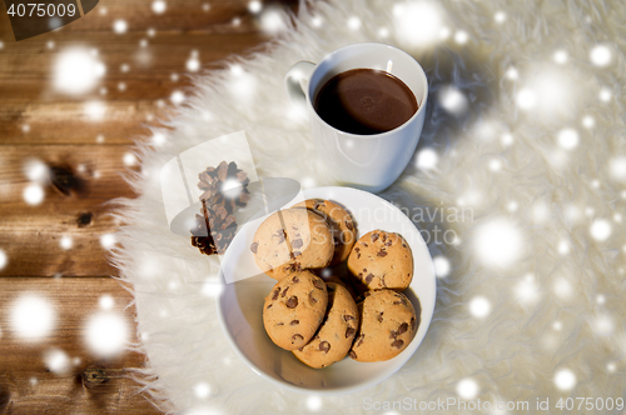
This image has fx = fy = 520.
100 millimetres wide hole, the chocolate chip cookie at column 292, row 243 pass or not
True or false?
true

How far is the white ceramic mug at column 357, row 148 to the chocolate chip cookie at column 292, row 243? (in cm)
8.6 centimetres

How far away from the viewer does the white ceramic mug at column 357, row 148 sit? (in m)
0.393 metres

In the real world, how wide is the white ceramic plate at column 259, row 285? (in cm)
16.0 centimetres

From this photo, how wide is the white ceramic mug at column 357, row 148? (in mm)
95 millimetres

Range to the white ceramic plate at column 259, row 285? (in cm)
41.1 centimetres

